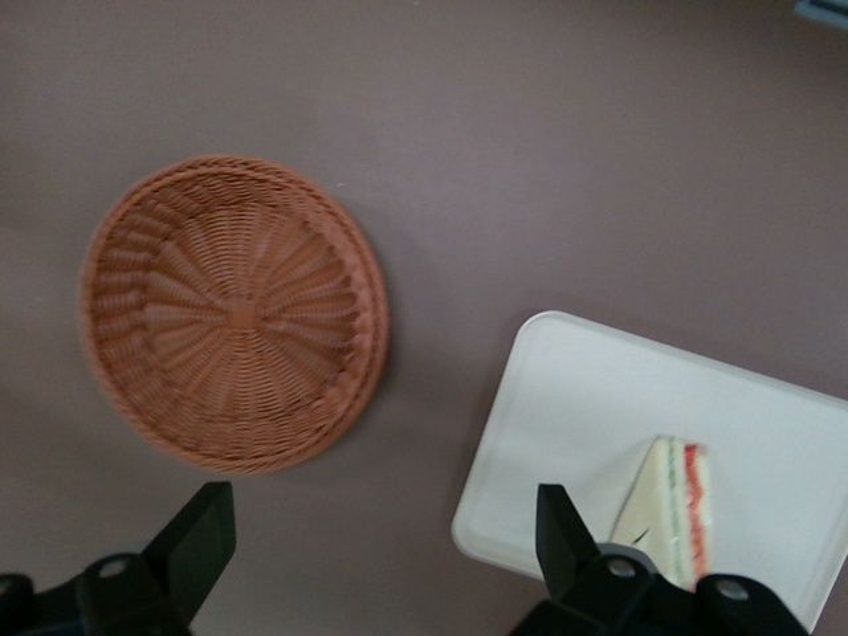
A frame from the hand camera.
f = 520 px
Side to side, the width of the basket is about 288 millimetres.
The photo places the basket at a depth of 508 millimetres.
